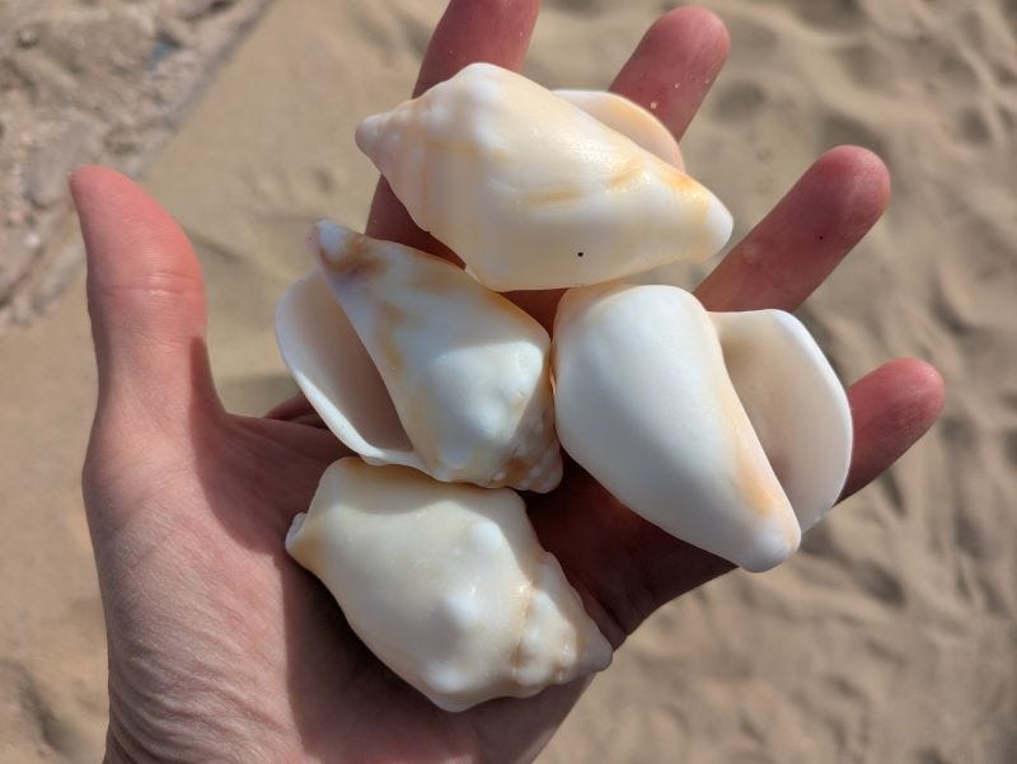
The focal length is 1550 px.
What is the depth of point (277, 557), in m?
0.279
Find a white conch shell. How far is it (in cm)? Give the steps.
Pixel: (537, 186)
Opposite edges: (359, 127), (720, 247)
Size in the image = sqrt((720 - 359)^2 + (247 - 127)^2) = 380 px
Physical size ≈ 6.5 cm
Depth = focal length * physical size / size in the image = 1550 * 6.5 / 380 = 26.5 cm
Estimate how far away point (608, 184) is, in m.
0.263
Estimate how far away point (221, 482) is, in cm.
28.0
